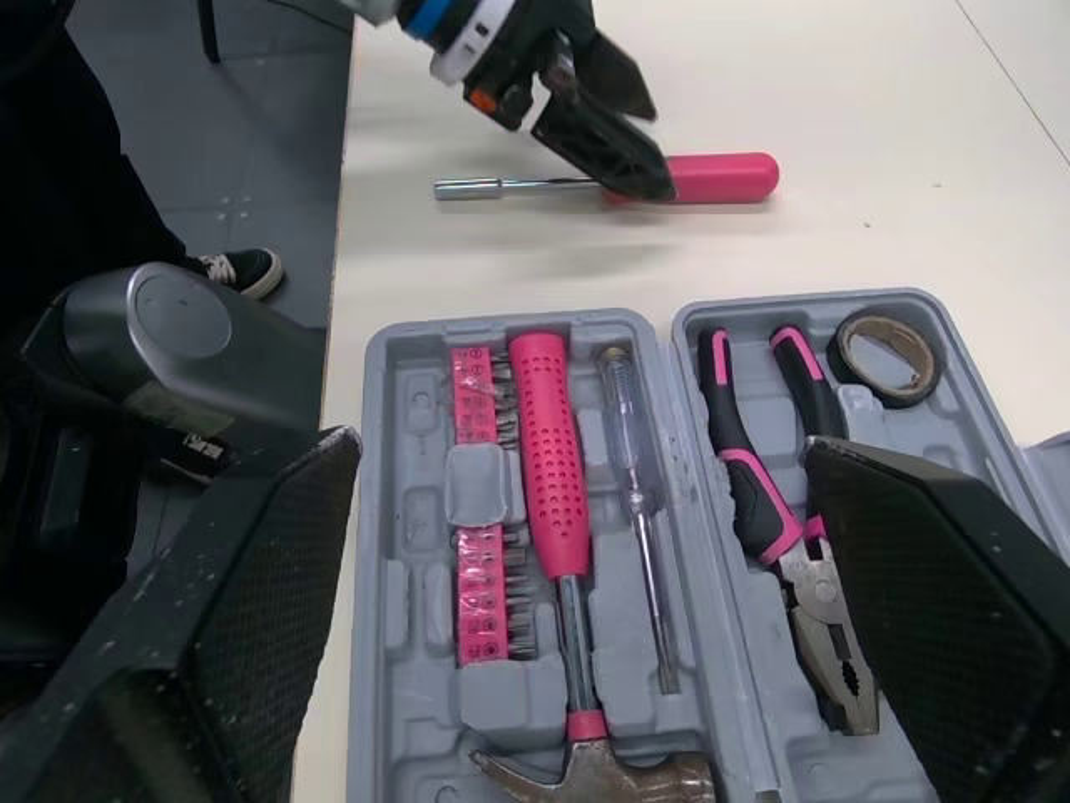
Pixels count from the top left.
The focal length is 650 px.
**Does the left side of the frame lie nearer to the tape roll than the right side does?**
no

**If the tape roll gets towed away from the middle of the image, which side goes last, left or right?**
left

